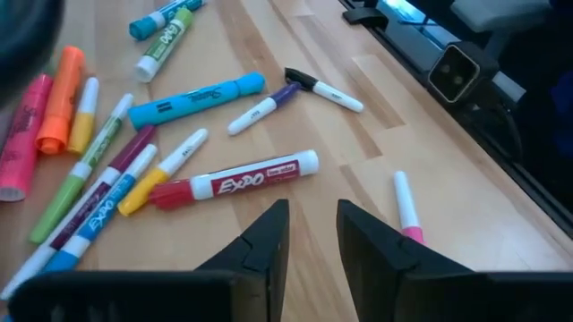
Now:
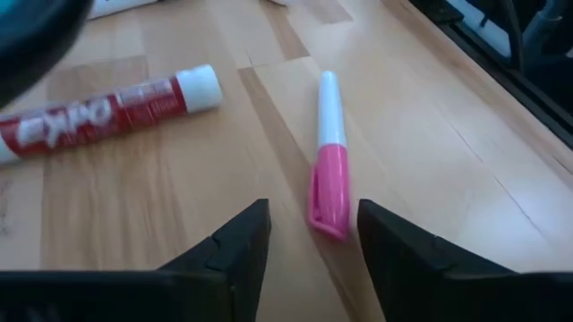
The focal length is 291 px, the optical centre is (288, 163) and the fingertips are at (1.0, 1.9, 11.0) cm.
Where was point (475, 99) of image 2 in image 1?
[495, 189]
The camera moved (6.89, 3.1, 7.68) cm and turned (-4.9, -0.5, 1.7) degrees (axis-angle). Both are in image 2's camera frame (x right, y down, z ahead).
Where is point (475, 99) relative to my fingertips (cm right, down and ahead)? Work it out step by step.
In image 1: (495, 189)
Lens distortion: small
Corrected for the turn = (495, 189) rotated by (4.9, 0.5, -1.7) degrees = (499, 158)
Disparity in y = 158 - 99 = 59 px
Pixels from centre = 158 - 163 = -5 px
Depth = (focal length * move down - pixels from centre * move ahead) / disparity = (291 * 3.1 - (-5) * 7.68) / 59 = (902.1 - (-38.4)) / 59 = 940.5 / 59 = 15.9 cm
Right of the camera: about 10.4 cm
Down from the camera: about -3.6 cm
Offset = (right, down, depth) - fingertips = (10.4, -3.6, 15.9) - (1.0, 1.9, 11.0) = (9.4, -5.5, 4.9) cm
Would the fingertips close on that exact spot? no
